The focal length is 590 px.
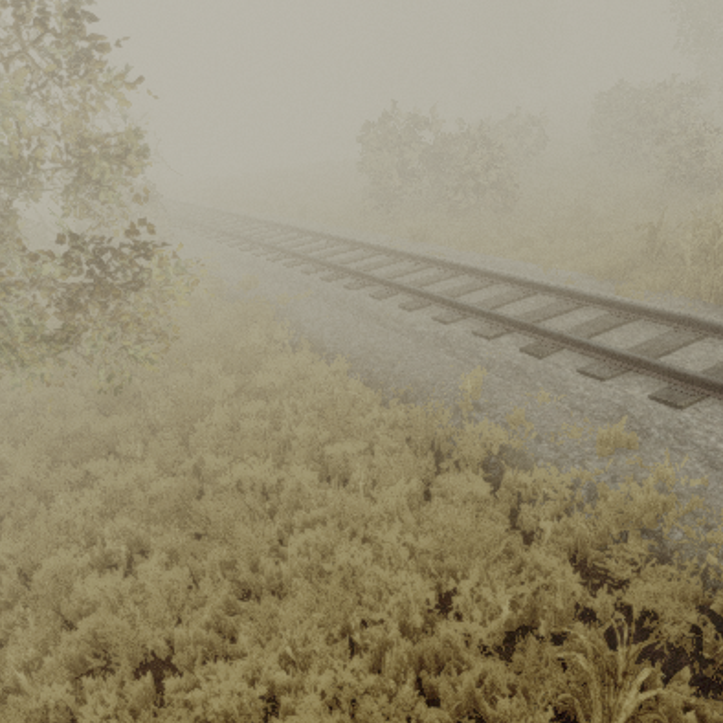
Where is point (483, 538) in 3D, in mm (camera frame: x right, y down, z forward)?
(1158, 1706, 5498)

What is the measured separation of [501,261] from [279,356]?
6.22m

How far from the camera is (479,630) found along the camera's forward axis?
14.8 feet

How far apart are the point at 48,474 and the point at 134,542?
92.7 inches

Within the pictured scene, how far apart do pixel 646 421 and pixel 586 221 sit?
37.0 feet

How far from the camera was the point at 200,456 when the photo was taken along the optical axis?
7782mm

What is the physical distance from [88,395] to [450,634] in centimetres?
778

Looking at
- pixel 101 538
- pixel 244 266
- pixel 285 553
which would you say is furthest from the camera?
pixel 244 266

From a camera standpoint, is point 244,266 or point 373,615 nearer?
point 373,615

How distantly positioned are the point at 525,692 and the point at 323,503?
9.78 feet

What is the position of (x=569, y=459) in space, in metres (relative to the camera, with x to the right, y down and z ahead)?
(2.25, 1.10, 6.43)

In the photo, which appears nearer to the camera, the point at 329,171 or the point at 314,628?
the point at 314,628

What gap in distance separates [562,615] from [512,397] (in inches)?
134

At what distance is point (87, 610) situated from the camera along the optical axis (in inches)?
211

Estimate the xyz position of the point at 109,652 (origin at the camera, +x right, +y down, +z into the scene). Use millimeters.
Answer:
(-2170, 2495, 4624)

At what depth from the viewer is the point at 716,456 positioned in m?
6.05

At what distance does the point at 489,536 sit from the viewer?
18.0ft

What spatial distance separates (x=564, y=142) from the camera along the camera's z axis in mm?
33507

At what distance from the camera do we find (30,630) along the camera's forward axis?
513cm

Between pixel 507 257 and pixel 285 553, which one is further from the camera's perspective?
pixel 507 257

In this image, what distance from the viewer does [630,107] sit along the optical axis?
85.1 feet

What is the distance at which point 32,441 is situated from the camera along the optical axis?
8022 mm

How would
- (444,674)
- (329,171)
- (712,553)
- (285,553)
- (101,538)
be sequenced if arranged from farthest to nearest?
(329,171)
(101,538)
(285,553)
(712,553)
(444,674)
